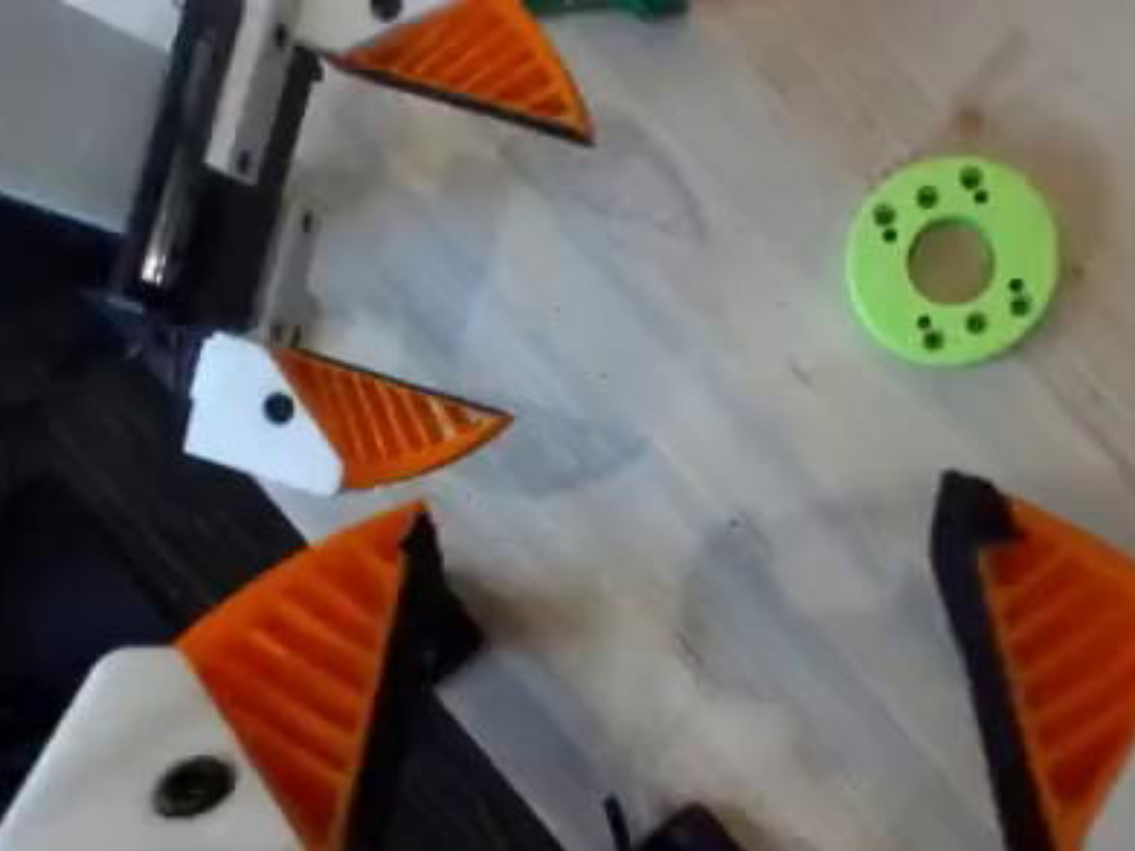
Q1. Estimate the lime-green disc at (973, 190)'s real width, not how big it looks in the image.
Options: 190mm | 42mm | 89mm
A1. 89mm

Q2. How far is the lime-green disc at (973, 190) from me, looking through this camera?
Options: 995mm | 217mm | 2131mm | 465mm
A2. 465mm

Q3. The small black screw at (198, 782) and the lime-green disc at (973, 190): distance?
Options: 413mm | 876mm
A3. 413mm

